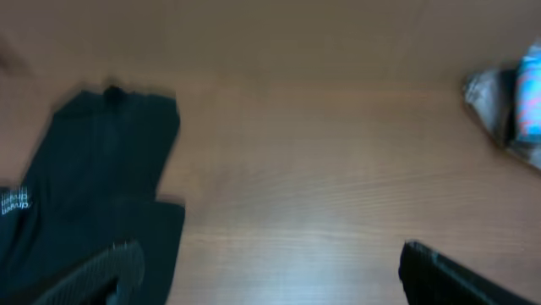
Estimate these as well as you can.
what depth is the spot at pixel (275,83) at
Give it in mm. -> 642 mm.
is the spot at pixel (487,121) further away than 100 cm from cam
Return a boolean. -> False
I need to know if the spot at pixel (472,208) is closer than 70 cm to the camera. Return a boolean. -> True
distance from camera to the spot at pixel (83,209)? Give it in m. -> 0.414 m.
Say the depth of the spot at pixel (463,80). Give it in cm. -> 70.5 cm.
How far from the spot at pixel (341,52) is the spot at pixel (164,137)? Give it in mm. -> 420 mm.
